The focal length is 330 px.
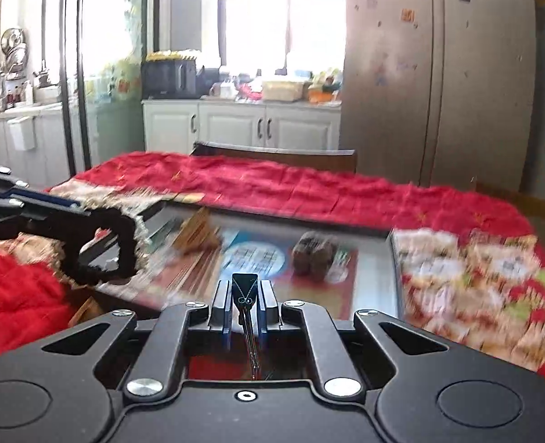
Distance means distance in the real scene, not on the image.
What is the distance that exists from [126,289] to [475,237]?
1.629 ft

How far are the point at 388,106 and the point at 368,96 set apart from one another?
0.10 meters

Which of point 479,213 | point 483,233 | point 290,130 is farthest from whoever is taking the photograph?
point 290,130

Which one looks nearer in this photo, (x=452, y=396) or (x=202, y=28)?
(x=452, y=396)

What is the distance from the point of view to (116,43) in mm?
1948

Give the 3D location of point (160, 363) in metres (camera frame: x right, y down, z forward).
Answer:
(-0.023, 0.030, 0.064)

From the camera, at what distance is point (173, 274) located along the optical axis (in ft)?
1.19

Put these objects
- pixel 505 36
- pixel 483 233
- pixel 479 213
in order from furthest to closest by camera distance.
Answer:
pixel 505 36 → pixel 479 213 → pixel 483 233

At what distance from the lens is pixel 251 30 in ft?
7.21

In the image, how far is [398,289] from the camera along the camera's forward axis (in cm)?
30.2

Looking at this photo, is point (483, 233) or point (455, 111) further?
point (455, 111)

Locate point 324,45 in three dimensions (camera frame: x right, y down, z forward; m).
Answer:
(0.374, -1.193, 2.063)

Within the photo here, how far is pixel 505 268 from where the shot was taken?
383 mm

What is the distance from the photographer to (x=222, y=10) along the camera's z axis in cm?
218.0

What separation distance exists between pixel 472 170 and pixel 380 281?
1279 millimetres

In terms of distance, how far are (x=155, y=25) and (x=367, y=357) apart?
2753 mm

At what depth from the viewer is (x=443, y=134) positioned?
1.32 metres

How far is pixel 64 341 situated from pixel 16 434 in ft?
0.12

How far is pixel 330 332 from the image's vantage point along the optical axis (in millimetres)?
83

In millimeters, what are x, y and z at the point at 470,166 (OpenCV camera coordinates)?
(901, -238, 1324)

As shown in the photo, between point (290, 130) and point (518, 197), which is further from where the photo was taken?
point (290, 130)

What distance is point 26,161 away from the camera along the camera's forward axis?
253.6 cm

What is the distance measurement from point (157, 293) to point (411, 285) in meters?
0.28
